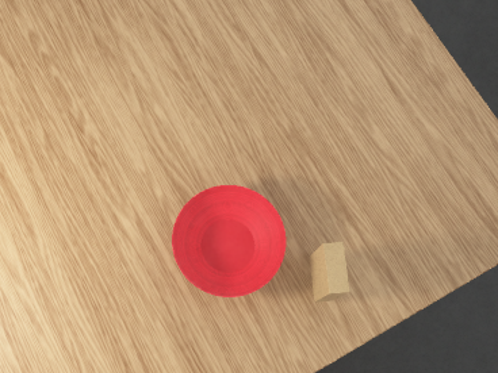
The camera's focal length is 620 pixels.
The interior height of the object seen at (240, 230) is 55mm.
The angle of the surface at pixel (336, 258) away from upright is 90°.
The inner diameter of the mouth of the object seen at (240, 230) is 194mm.
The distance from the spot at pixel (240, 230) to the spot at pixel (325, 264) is 199mm.
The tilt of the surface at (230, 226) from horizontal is 2°.
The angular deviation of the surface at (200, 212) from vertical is 46°.
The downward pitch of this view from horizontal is 74°.
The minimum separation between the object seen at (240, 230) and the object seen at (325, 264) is 50mm.
